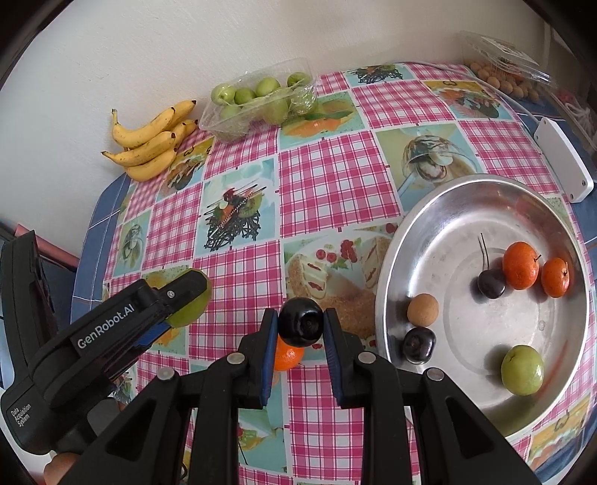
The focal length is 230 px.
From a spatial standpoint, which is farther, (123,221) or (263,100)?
(123,221)

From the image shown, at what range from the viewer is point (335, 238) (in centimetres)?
21.8

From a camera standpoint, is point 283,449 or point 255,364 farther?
point 283,449

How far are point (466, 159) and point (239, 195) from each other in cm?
28.6

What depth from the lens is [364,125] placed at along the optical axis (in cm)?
24.9

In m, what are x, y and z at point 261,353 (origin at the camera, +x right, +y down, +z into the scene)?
(-0.014, 0.038, 0.082)

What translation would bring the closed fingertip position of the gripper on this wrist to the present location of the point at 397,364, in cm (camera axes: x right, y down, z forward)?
(7.3, 4.4, 1.5)

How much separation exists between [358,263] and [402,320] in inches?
2.56

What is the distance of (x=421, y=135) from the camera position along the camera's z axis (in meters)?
0.219

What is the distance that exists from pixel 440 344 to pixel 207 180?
35.8cm

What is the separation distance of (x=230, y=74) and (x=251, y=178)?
25.4 cm

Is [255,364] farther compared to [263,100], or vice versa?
[263,100]

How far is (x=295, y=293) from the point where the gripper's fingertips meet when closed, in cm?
8.6

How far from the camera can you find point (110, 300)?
0.250 ft

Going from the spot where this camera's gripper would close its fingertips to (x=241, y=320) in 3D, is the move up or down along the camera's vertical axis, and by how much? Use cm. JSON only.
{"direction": "down", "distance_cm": 2.9}

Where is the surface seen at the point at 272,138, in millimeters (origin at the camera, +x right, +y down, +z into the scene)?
(-35, -169, 295)

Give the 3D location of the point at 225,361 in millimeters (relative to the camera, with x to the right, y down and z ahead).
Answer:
(-26, 38, 74)

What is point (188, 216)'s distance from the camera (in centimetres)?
30.7

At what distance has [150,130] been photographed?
33.1cm

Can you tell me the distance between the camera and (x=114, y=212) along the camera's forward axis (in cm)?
44.3

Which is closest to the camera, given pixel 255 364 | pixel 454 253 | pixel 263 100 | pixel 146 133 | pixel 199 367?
pixel 255 364

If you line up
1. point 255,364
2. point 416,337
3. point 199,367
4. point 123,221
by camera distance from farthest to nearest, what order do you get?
point 123,221
point 199,367
point 416,337
point 255,364

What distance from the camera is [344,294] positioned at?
0.199 metres

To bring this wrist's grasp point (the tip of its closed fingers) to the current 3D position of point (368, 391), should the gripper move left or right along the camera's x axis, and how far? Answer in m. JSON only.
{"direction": "right", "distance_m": 0.022}

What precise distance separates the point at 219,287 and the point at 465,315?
9.90 inches

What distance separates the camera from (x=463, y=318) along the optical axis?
15.3cm

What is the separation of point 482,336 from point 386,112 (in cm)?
28.4
